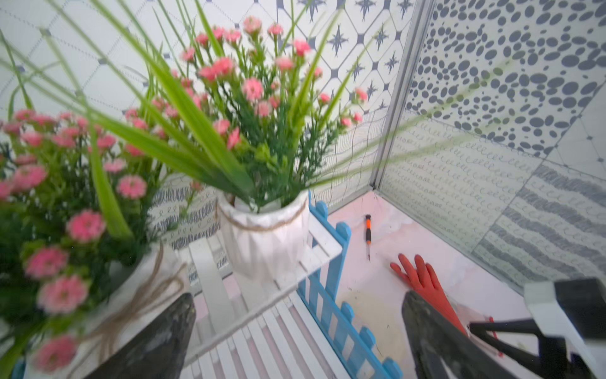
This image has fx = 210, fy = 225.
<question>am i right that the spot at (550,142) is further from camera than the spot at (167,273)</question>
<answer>yep</answer>
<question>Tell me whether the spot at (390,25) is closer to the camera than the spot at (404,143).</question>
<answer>yep</answer>
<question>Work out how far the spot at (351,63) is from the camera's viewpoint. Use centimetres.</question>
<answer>45.7</answer>
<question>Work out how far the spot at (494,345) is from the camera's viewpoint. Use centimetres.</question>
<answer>25.3</answer>
